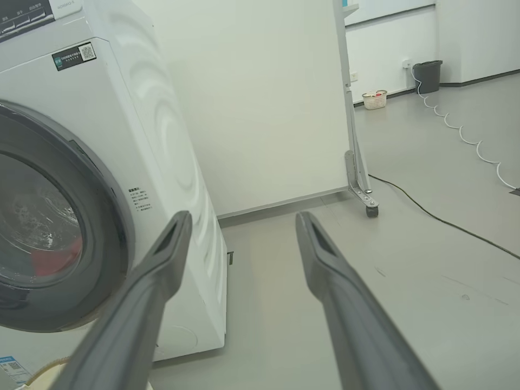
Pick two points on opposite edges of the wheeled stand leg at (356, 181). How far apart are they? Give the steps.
Real size: about 24.2 cm
Opposite edges: (345, 158), (373, 217)
Apparent size = sqrt((373 - 345)^2 + (217 - 158)^2) = 65 px
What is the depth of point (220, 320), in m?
0.63
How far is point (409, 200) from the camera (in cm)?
96.1
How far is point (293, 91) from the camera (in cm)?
91.8
